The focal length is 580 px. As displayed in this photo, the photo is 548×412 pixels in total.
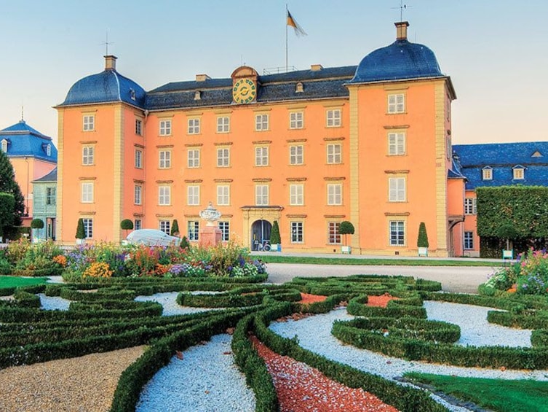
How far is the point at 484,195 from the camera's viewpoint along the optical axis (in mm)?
31291

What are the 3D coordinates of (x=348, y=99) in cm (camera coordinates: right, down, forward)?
(445, -633, 3457)

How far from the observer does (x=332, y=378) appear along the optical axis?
4905mm

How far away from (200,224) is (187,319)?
1190 inches

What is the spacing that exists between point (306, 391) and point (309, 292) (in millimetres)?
6422

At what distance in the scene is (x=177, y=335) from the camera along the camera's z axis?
19.4ft

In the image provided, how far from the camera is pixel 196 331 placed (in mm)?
6233

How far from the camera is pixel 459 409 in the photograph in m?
4.31

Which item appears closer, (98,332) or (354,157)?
(98,332)

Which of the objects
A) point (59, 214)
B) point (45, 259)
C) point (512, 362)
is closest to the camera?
point (512, 362)

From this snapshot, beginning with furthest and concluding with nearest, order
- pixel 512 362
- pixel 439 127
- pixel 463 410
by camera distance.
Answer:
pixel 439 127, pixel 512 362, pixel 463 410

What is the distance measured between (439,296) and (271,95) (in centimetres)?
2717

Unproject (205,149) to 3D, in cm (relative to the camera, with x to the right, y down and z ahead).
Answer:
(-446, -365, 3725)

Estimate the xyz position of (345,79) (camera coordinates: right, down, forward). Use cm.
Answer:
(432, -771, 3528)

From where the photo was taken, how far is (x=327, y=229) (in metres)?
34.6

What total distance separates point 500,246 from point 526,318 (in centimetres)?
2441

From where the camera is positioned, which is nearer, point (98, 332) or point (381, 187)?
point (98, 332)

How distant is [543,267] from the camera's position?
1137 cm

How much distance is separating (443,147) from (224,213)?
13.7m

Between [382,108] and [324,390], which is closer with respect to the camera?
[324,390]

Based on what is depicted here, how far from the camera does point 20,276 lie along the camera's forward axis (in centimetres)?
1411

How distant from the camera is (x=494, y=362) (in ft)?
18.7

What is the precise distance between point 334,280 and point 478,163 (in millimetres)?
36363
